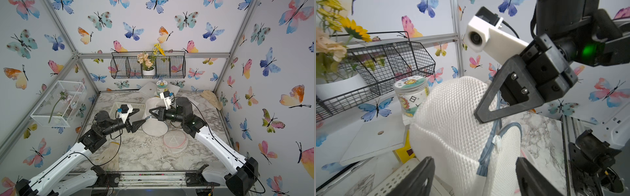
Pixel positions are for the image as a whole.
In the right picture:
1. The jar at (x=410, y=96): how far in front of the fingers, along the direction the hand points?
Ignoring sideways offset, the jar at (x=410, y=96) is ahead of the fingertips along the gripper's axis by 7.7 in.
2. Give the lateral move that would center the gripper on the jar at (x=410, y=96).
The left/right gap between the gripper fingers and the jar at (x=410, y=96) measures 6.5 in to the left.
